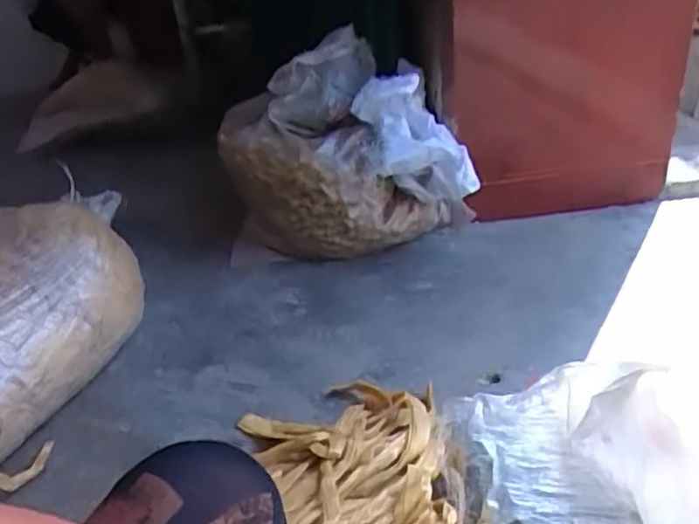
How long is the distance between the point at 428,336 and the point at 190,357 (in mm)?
416

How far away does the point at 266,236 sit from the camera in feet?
4.792

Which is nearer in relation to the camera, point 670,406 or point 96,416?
point 670,406

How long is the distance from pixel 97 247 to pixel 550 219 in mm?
939

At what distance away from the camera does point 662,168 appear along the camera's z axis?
160.4cm

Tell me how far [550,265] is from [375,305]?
348 mm

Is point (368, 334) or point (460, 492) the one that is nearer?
point (460, 492)

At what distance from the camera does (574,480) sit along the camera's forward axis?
0.842 metres

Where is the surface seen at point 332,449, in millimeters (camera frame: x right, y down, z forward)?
(-21, 231, 834)

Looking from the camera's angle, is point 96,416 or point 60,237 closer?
point 96,416

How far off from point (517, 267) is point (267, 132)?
1.898 feet

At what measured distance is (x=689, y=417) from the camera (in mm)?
804

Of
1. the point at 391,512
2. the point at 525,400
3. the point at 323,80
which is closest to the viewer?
the point at 391,512

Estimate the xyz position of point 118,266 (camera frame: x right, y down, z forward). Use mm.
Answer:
(-393, 8, 1149)

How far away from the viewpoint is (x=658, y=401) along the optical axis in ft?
2.627

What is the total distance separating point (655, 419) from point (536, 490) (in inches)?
6.48

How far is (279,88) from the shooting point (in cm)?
135.7

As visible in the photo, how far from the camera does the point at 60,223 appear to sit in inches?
45.17

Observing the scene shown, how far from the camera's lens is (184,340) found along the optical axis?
4.045 feet

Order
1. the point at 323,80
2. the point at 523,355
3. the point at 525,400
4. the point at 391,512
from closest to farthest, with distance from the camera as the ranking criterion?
the point at 391,512 → the point at 525,400 → the point at 523,355 → the point at 323,80

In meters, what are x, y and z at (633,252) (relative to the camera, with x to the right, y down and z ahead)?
(0.600, -0.019, 1.429)

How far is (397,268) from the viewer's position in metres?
1.396

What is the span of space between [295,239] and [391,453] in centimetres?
66.0
